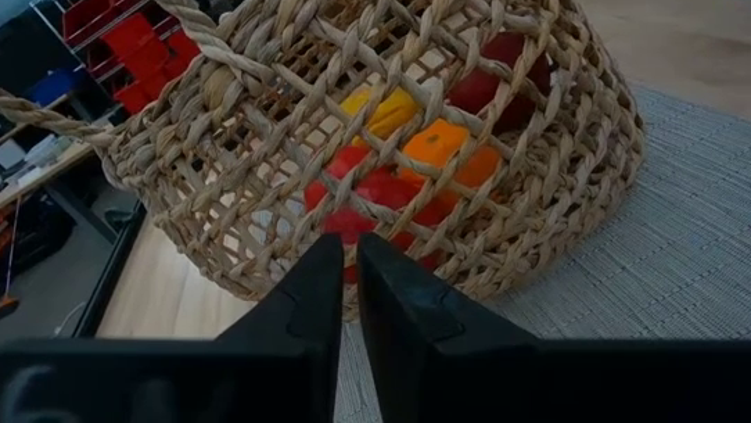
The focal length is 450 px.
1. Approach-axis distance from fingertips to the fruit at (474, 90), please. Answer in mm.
108mm
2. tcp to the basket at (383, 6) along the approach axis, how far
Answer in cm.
9.9cm
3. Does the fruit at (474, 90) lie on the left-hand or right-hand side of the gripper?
Right
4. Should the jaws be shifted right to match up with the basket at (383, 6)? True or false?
True
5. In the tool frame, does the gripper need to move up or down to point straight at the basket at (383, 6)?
Up
